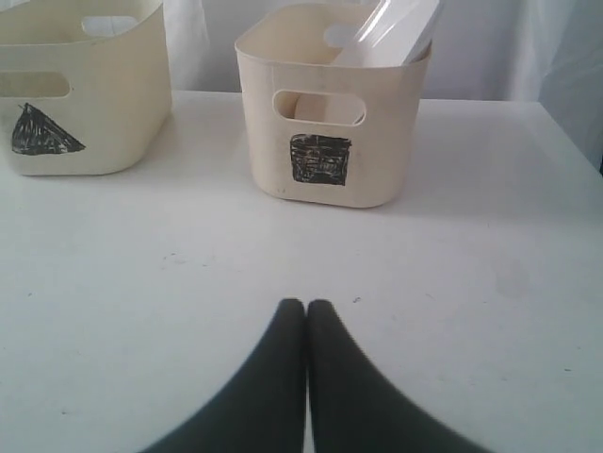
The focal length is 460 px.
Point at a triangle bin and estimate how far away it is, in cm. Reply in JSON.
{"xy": [75, 94], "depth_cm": 48.1}
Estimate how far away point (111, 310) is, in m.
0.362
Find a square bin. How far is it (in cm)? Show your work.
Position in the image: (330, 142)
Edge pixels: (243, 92), (416, 113)
Span in pixels = √((416 − 243)² + (113 − 92)²) = 174 px
Real span ≈ 15.5 cm
Depth = focal length × real span ÷ span in pixels = 460 × 15.5 ÷ 174 = 41.0 cm
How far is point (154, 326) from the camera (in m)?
0.346
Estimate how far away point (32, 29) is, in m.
0.558
